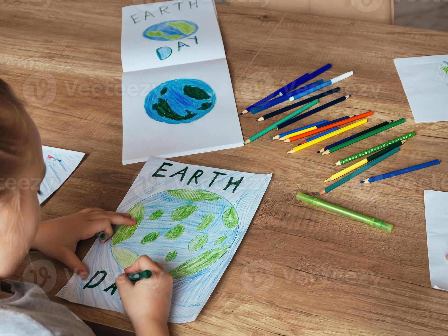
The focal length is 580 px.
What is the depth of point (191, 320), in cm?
76.2
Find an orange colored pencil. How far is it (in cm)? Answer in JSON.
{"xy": [329, 126], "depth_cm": 97.5}
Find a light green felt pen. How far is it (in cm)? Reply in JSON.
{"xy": [344, 212], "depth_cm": 85.3}
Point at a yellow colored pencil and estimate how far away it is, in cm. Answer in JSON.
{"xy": [351, 167], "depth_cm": 91.5}
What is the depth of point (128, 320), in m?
0.773
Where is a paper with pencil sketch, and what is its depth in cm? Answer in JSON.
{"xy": [175, 234], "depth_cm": 84.6}
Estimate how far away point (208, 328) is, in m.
0.753
